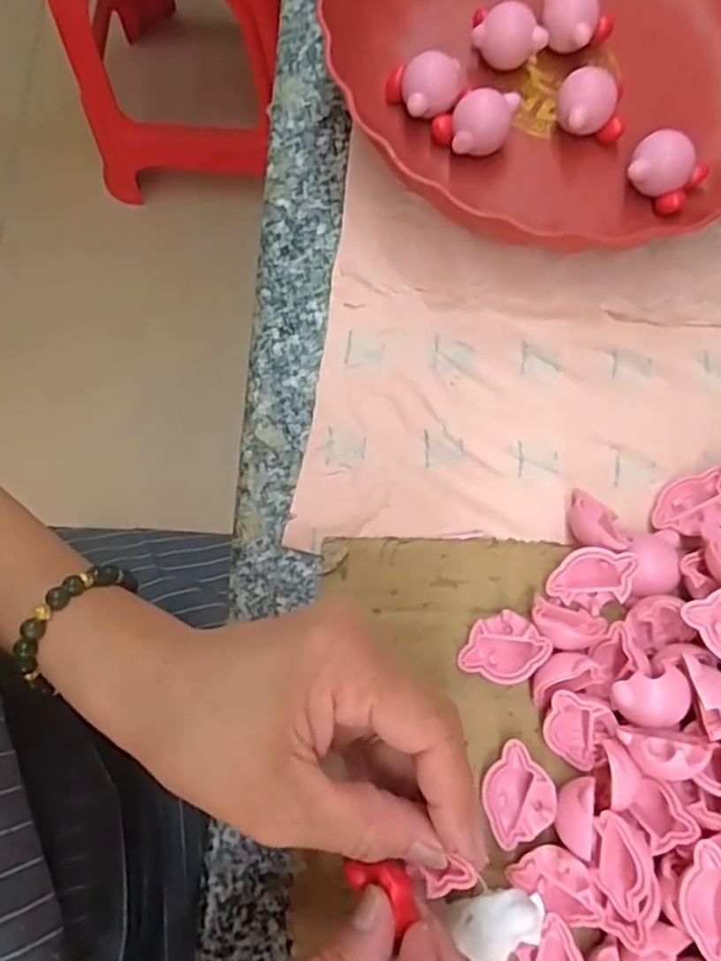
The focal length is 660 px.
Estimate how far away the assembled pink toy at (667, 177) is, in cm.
33.2
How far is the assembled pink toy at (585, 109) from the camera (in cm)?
33.2
